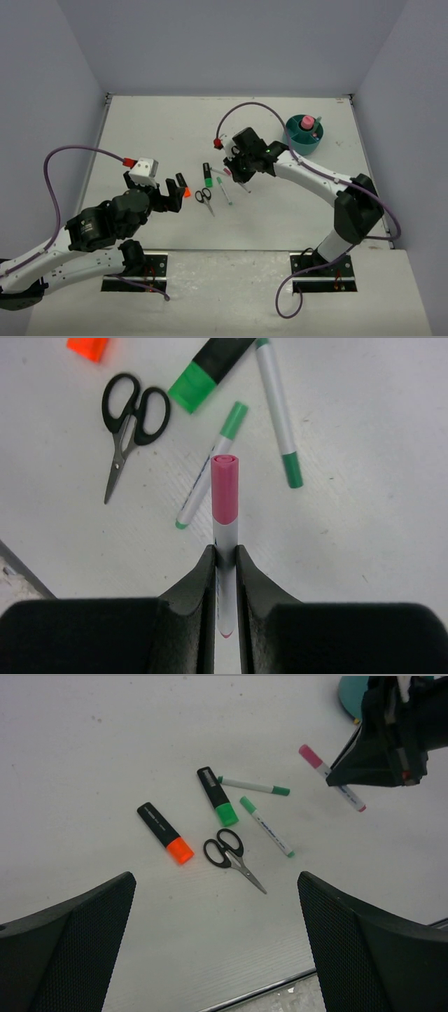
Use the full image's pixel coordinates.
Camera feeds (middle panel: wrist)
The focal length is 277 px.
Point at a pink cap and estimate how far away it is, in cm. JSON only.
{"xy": [224, 488], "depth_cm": 12.4}
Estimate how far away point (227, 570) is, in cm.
14.1
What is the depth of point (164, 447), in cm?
24.3
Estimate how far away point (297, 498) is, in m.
0.247
